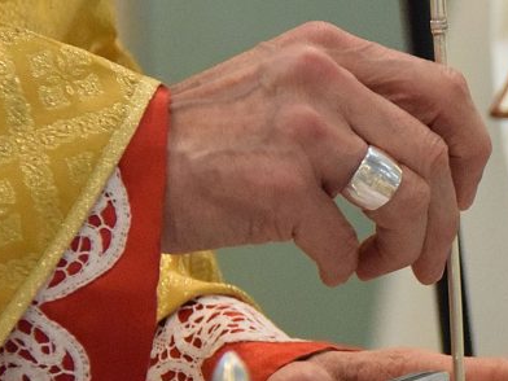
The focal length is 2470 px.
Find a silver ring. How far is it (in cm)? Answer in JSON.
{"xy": [373, 180], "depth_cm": 84.8}
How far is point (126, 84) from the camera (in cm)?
86.0
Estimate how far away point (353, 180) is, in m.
0.850
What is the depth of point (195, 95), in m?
0.876
